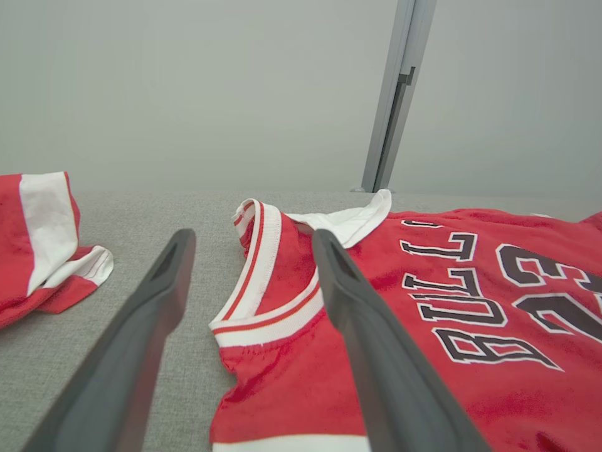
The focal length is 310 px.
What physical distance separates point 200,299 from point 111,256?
0.100m

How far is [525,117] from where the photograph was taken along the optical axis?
2.239 feet

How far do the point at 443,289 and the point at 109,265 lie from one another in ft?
0.912

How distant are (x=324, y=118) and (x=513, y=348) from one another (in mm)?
540

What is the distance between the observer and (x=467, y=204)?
0.417m

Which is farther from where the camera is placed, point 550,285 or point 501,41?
point 501,41

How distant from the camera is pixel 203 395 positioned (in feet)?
0.567

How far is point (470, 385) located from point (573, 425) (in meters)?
0.054

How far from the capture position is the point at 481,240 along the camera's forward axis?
284mm

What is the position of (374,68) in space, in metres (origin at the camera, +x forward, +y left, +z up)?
(0.608, -0.142, 0.308)

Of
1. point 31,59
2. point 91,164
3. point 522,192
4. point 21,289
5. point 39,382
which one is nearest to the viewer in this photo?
point 39,382

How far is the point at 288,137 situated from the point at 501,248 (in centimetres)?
48.3

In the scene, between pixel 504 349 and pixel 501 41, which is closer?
pixel 504 349

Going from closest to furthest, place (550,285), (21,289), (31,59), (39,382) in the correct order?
(39,382) → (21,289) → (550,285) → (31,59)

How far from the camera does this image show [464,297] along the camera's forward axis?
0.818 ft

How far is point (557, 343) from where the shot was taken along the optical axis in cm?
22.0

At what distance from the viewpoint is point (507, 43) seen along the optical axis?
0.603m

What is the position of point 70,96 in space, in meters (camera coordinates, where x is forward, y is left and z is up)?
(0.579, 0.485, 0.273)

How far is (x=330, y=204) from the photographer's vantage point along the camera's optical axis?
399 mm

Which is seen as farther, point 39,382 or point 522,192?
point 522,192

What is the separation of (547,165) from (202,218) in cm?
79.5

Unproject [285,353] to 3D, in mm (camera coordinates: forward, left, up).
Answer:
(197, 10, -81)

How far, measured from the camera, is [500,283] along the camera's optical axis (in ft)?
0.832
